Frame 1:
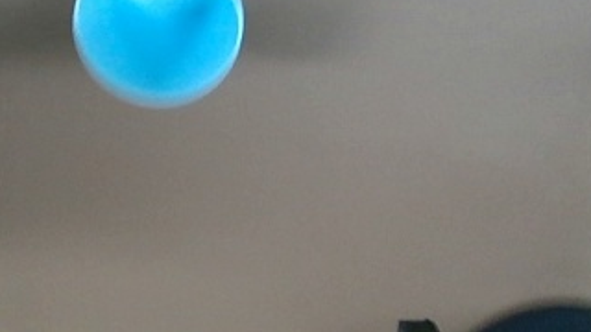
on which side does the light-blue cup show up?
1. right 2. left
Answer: 2
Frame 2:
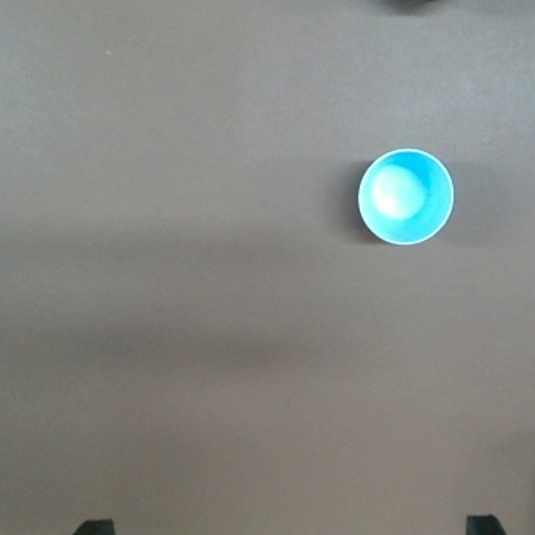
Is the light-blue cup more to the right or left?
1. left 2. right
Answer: 2
